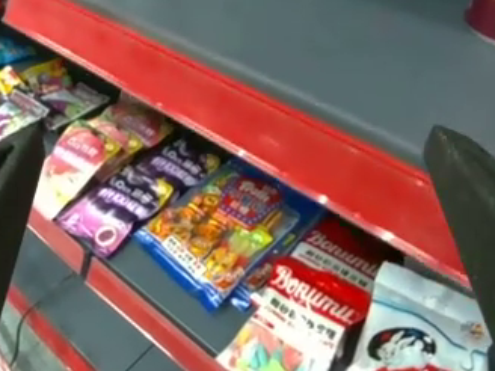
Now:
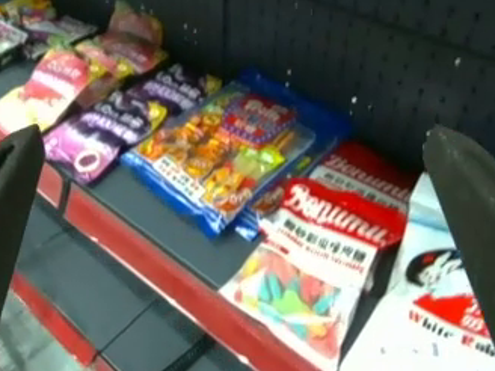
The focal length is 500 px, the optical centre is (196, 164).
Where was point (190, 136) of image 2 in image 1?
[193, 216]
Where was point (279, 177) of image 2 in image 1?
[268, 254]
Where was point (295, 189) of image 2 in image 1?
[279, 269]
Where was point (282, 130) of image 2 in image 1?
[271, 211]
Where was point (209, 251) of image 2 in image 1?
[208, 322]
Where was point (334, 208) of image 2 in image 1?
[311, 289]
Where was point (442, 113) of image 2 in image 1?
hidden
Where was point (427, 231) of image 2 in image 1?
[387, 311]
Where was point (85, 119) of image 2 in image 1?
[102, 195]
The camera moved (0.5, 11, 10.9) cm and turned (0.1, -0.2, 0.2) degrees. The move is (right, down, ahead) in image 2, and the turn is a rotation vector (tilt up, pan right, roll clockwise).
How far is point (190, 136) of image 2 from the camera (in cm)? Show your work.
In image 1: (193, 216)
Lens distortion: small
Without the rotation = (193, 216) rotated by (-0.1, 0.2, -0.2) degrees = (195, 217)
Disparity in y = 217 − 136 = 81 px
Pixels from centre = 217 − 164 = 53 px
Depth = (focal length × move down − pixels from centre × move ahead) / disparity = (500 × 11 − 53 × 10.9) / 81 = (5500 − 577.7) / 81 = 4922.3 / 81 = 60.8 cm
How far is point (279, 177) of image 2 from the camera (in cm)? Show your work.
In image 1: (268, 254)
Lens distortion: small
Without the rotation = (268, 254) rotated by (-0.1, 0.2, -0.2) degrees = (270, 255)
Disparity in y = 255 − 177 = 78 px
Pixels from centre = 255 − 164 = 91 px
Depth = (focal length × move down − pixels from centre × move ahead) / disparity = (500 × 11 − 91 × 10.9) / 78 = (5500 − 991.9) / 78 = 4508.1 / 78 = 57.8 cm
